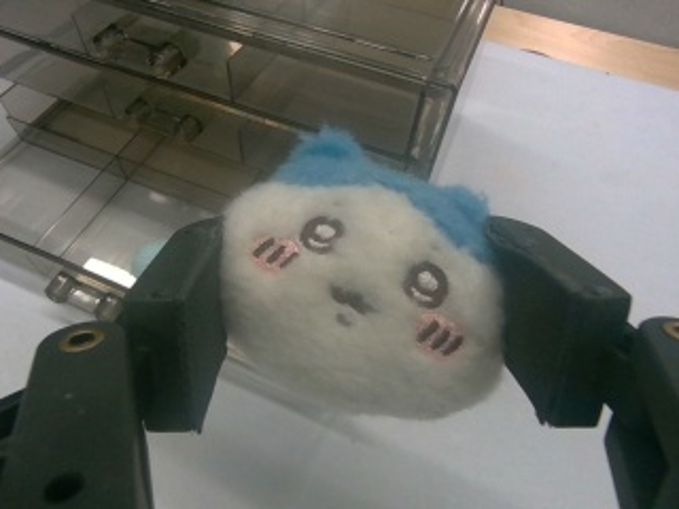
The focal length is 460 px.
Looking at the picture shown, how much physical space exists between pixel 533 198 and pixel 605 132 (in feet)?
0.276

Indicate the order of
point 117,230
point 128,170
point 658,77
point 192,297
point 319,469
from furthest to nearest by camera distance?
point 658,77 → point 128,170 → point 117,230 → point 319,469 → point 192,297

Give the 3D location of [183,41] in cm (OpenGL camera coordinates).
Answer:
(-5.7, 7.8, -16.6)

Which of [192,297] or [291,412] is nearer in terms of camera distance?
[192,297]

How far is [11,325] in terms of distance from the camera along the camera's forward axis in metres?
0.194

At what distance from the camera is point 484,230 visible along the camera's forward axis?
0.082 meters

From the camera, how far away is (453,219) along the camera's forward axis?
0.076m

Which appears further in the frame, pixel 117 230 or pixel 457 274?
pixel 117 230

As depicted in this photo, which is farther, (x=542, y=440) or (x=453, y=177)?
(x=453, y=177)

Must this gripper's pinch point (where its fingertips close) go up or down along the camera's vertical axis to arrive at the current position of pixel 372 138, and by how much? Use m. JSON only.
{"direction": "up", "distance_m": 0.050}

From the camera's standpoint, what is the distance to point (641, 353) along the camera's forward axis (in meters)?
0.066

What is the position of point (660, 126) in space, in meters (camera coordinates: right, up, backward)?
(0.206, 0.082, -0.302)

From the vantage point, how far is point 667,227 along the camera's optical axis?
0.252 m

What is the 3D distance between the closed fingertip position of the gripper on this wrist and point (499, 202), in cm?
16.8

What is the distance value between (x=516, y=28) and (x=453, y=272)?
40.2 cm

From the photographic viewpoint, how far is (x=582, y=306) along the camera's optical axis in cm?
6.7

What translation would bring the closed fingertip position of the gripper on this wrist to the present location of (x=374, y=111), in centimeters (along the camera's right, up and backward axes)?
(0.7, 5.7, -4.5)

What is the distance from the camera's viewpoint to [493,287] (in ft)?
0.253

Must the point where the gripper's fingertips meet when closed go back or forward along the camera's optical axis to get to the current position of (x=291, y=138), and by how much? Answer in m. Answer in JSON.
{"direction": "forward", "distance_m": 0.069}

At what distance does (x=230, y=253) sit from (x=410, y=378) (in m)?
0.036

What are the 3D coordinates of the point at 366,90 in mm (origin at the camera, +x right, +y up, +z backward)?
(9, 54, -153)

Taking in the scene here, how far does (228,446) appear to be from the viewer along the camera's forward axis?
0.173 metres

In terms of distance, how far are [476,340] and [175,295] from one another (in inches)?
1.85

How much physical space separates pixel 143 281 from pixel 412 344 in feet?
0.139

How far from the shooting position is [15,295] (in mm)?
202

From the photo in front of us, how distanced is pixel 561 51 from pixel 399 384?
0.398m

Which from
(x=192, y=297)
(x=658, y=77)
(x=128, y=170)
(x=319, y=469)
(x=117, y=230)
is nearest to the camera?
(x=192, y=297)
